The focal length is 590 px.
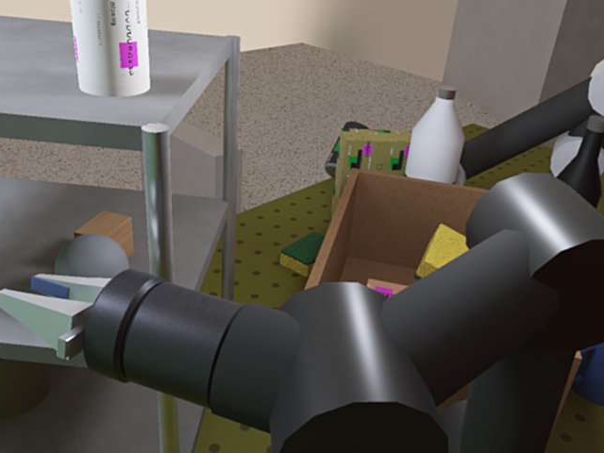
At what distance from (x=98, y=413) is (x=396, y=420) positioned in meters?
0.509

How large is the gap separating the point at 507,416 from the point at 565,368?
6.0 centimetres

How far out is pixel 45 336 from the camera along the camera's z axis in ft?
1.164

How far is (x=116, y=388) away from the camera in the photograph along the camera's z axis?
72.5 cm

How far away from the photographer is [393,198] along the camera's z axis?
993 mm

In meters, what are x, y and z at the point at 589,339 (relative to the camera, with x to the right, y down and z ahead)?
(0.195, 0.076, 0.399)

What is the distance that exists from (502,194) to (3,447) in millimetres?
578

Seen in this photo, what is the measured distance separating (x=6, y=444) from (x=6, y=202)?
0.900ft

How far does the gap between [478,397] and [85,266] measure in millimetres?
347

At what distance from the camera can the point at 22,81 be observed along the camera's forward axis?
454mm

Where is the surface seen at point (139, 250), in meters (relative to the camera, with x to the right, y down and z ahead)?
(-0.174, 0.026, 0.629)

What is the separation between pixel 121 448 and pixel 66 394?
113 millimetres

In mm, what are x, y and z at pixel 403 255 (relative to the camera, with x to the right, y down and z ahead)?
(179, 51, 1039)

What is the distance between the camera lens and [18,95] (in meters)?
0.424

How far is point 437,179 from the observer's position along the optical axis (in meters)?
0.992

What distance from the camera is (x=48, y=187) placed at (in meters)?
0.742

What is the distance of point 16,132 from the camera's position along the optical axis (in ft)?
1.303

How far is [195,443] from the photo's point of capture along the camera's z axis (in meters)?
0.678
